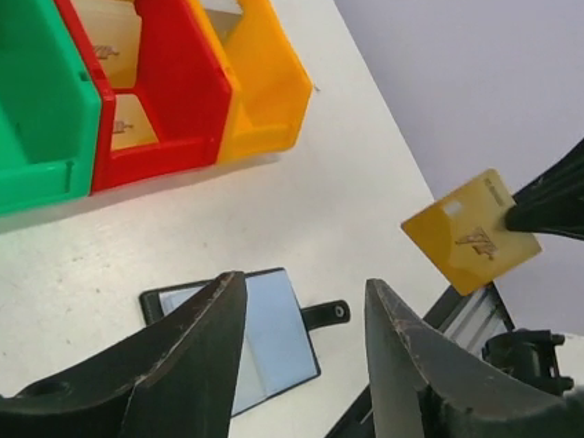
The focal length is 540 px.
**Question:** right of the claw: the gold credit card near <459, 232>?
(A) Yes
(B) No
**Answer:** (A)

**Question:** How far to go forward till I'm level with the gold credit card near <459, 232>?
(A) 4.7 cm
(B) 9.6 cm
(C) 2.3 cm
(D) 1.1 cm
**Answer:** (B)

